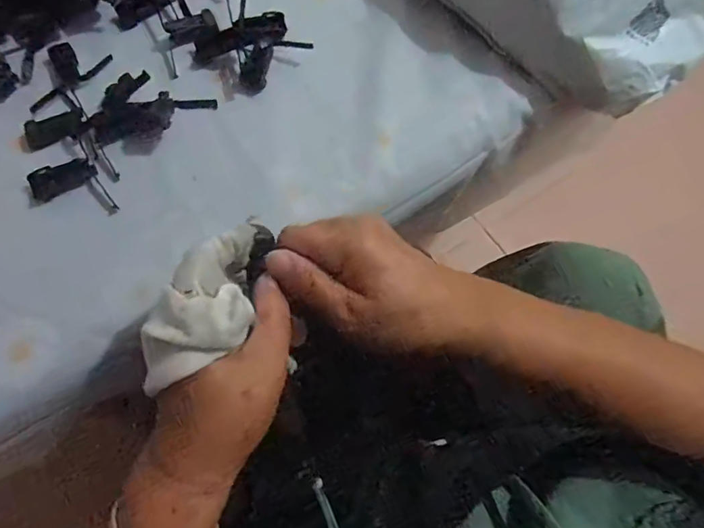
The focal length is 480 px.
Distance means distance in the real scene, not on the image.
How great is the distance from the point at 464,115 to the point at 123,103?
0.277 m

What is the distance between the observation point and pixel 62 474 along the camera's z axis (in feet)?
0.913

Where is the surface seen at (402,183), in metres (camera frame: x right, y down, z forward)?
(0.037, -0.065, 0.385)

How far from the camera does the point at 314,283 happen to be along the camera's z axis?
10.27 inches

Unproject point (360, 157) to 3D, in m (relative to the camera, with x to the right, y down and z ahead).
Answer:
(0.005, -0.086, 0.379)

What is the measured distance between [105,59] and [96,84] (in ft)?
0.101

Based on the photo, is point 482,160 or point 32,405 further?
point 482,160

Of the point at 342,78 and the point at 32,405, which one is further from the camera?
the point at 342,78

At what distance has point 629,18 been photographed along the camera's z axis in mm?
377

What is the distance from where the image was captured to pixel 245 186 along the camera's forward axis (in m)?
0.361

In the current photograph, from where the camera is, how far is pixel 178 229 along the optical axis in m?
0.342

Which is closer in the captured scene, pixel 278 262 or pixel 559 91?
pixel 278 262

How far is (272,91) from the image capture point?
0.387 meters

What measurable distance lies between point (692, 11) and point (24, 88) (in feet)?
1.745

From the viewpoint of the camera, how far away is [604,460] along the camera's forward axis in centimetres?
25.5

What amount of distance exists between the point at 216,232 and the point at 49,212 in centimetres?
12.6

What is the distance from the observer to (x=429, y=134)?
39.3 centimetres

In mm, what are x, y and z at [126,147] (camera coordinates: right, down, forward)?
(-179, -93, 353)

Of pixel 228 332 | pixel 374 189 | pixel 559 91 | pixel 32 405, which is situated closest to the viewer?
pixel 228 332

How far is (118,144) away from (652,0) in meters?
0.416

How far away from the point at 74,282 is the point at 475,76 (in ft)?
1.173

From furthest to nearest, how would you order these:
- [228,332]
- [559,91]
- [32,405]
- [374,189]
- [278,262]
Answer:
[559,91]
[374,189]
[32,405]
[278,262]
[228,332]

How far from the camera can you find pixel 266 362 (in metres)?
0.250
